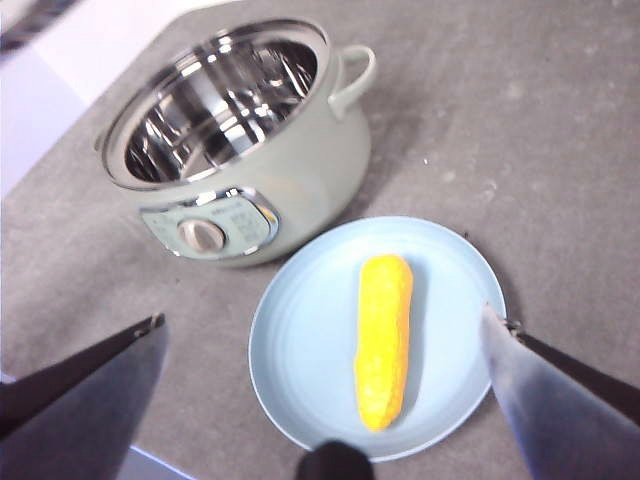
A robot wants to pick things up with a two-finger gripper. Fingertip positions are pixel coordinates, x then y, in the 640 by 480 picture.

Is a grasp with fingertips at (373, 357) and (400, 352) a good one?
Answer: No

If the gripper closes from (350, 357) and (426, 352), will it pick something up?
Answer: Yes

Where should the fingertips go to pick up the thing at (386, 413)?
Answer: [[352, 342], [425, 344]]

